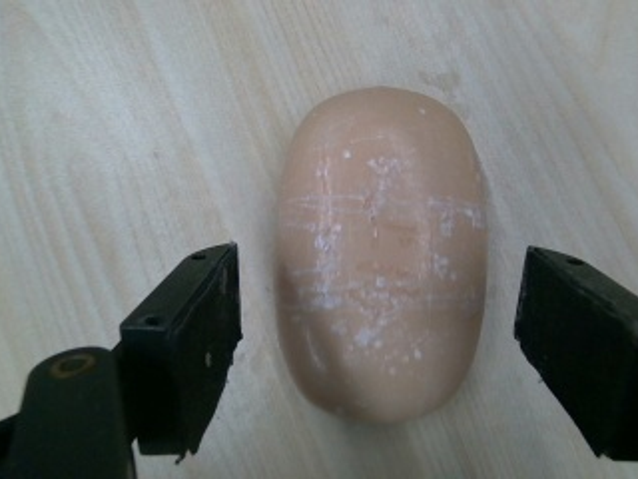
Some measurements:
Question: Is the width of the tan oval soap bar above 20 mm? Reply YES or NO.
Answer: YES

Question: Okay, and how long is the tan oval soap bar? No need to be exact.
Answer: 89 mm end to end.

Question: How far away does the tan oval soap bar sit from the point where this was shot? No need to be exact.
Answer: Looks like 108 mm.

